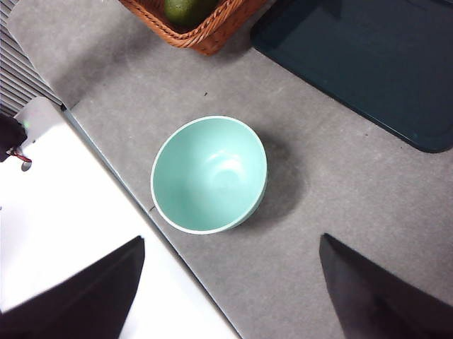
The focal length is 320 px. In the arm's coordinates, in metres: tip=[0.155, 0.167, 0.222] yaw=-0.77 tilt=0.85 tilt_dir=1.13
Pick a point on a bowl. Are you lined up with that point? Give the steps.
Bowl: pixel (209, 171)
Spot straight below the gripper: (306, 285)
Gap right in the image ≈ -0.094 m
Gap up in the image ≈ 0.122 m
Image right, in the arm's axes = (cos(yaw), sin(yaw)) = (cos(-0.77), sin(-0.77)) = (0.718, -0.696)
Image up, in the arm's axes = (-sin(yaw), cos(yaw)) = (0.696, 0.718)
Move = gap right * image right + gap up * image up = -0.094 * (0.718, -0.696) + 0.122 * (0.696, 0.718) = (0.017, 0.153) m
Target = tip + move = (0.155, 0.167) + (0.017, 0.153) = (0.172, 0.320) m
Length of the move = sqrt(0.017^2 + 0.153^2) = 0.154 m
Lined up (within 0.02 m)? 0.154 >= 0.02, so no
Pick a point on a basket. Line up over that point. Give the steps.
Basket: pixel (209, 35)
Spot straight below the gripper: (306, 285)
Gap right in the image ≈ -0.081 m
Gap up in the image ≈ 0.276 m
Image right, in the arm's axes = (cos(yaw), sin(yaw)) = (cos(-0.77), sin(-0.77)) = (0.718, -0.696)
Image up, in the arm's axes = (-sin(yaw), cos(yaw)) = (0.696, 0.718)
Move = gap right * image right + gap up * image up = -0.081 * (0.718, -0.696) + 0.276 * (0.696, 0.718) = (0.134, 0.255) m
Target = tip + move = (0.155, 0.167) + (0.134, 0.255) = (0.289, 0.422) m
Length of the move = sqrt(0.134^2 + 0.255^2) = 0.288 m
Lined up already (within 0.02 m)? 0.288 >= 0.02, so no
